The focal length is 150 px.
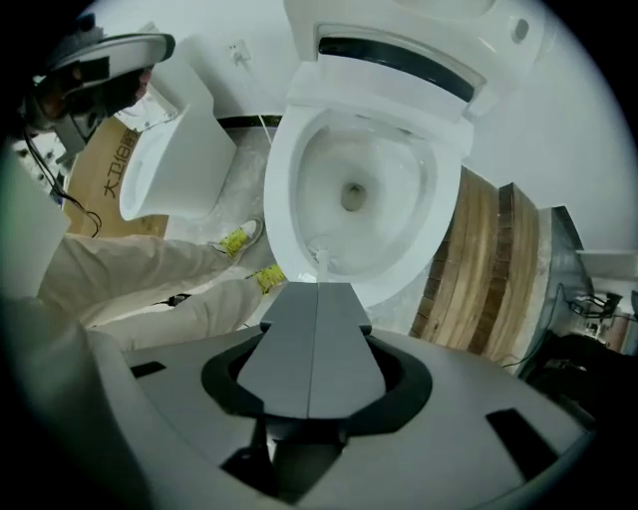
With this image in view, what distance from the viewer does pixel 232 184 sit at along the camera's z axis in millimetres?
706

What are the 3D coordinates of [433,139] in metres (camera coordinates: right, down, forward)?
(0.239, -0.234, 0.226)

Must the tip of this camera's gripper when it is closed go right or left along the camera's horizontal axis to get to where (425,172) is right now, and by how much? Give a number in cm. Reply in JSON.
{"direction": "right", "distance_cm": 25.6}

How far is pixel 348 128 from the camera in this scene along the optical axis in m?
0.320

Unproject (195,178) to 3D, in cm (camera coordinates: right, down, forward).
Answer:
(-54.1, -32.4, 52.1)

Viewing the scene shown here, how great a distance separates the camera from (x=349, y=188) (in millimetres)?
483

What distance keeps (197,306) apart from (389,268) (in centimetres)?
39.8

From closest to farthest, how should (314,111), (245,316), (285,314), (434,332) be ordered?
(285,314) → (314,111) → (245,316) → (434,332)

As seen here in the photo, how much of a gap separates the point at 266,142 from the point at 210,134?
0.964 feet

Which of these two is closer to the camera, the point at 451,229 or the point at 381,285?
the point at 381,285

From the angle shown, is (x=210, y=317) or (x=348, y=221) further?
(x=348, y=221)

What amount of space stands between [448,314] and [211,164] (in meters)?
1.277

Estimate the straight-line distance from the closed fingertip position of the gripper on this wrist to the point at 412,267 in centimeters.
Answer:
22.3

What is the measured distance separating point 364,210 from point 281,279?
0.412m

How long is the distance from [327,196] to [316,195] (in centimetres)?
4.7

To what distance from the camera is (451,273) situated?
1.685 ft

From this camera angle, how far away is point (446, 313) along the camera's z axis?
0.512 metres

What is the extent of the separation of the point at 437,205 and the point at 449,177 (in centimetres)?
7.5

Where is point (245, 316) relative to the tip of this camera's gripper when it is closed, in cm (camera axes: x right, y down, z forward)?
(-21.7, 14.6, 31.3)

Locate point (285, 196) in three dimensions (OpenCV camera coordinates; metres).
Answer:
(-0.059, -0.099, 0.259)

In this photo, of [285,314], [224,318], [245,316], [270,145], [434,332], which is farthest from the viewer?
[270,145]

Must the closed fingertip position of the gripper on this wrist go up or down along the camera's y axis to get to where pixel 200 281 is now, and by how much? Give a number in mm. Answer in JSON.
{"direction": "down", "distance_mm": 46}

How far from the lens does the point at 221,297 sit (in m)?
0.354

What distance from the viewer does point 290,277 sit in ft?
0.848

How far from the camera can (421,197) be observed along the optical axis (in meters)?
0.302

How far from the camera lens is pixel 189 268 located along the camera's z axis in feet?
1.194

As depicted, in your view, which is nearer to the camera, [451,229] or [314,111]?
[314,111]
